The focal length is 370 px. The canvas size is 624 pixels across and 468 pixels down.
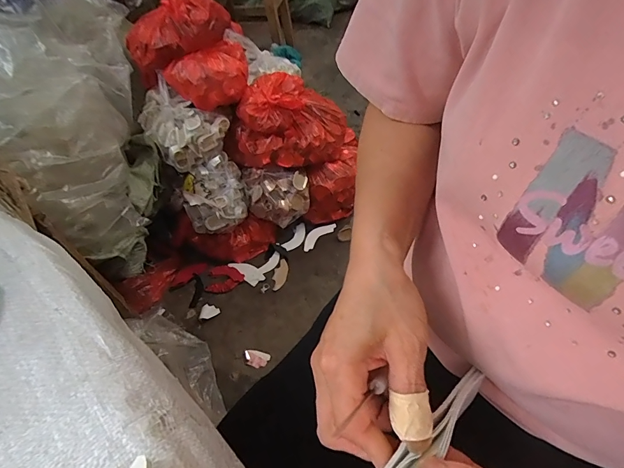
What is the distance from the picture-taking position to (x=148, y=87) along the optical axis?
40.75 inches

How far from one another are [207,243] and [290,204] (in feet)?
0.939

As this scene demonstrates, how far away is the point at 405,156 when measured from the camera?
0.289 meters

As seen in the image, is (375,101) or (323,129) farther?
(323,129)

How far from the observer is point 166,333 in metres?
0.883

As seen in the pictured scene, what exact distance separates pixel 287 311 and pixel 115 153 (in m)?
0.590

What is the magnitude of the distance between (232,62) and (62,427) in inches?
37.09

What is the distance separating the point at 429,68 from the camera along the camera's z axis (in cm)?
25.2

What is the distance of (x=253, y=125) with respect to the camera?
3.261 feet

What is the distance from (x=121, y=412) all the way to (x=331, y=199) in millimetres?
945

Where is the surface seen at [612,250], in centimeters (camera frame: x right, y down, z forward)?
(14.1, 0.8, 17.0)

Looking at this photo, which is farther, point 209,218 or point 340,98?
point 340,98

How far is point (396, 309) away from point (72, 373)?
0.224 m

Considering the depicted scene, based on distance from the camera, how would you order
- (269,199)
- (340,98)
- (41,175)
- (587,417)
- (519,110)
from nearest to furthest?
(519,110)
(587,417)
(41,175)
(269,199)
(340,98)

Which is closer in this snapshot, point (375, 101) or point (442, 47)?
point (442, 47)

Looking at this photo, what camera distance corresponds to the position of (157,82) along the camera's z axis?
1038mm

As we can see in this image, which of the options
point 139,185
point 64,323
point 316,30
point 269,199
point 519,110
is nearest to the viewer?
point 519,110

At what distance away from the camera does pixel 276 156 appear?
104.0cm

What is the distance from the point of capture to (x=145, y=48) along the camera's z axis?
3.114 feet

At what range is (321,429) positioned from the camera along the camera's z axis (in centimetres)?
22.1

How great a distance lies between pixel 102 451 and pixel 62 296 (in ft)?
0.419

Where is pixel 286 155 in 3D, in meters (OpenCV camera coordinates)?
(-0.072, -0.224, 1.049)

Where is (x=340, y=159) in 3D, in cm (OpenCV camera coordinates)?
(9.0, -23.6, 116.8)
